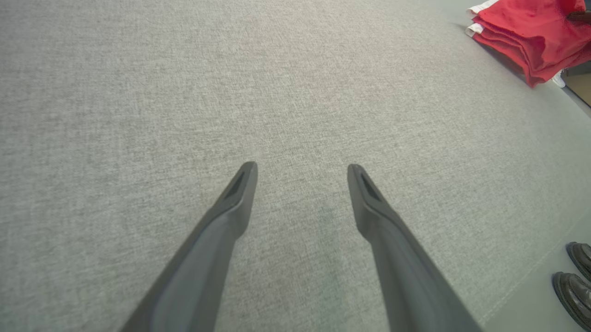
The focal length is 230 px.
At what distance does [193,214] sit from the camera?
10.4cm

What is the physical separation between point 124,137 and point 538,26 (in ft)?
1.682

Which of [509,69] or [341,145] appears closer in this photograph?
[341,145]

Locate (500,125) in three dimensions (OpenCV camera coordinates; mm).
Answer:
(216, -35, 227)

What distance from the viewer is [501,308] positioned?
140 millimetres

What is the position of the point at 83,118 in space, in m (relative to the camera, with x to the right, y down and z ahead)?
(-0.106, -0.020, 0.109)

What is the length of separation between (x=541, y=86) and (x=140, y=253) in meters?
0.554

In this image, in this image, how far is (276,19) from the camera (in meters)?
0.204

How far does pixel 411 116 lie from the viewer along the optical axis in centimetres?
18.4

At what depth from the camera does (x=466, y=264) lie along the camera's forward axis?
14.2cm

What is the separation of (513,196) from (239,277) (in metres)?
0.229

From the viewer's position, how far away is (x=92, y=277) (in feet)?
0.272

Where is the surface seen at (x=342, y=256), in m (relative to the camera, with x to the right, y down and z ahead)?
(0.025, 0.051, 0.117)

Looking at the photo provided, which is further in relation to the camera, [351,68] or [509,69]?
[509,69]

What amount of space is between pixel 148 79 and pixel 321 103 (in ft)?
0.360

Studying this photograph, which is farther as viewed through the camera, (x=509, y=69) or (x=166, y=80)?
(x=509, y=69)

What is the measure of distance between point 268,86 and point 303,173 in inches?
2.62

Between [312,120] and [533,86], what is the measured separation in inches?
15.61

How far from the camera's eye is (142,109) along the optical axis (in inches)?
4.75

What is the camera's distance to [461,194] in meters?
0.163

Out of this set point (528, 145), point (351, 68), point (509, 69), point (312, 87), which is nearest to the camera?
point (312, 87)

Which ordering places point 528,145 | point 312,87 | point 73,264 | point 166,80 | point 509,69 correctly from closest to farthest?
point 73,264, point 166,80, point 312,87, point 528,145, point 509,69

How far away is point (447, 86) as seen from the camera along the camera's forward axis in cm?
22.9
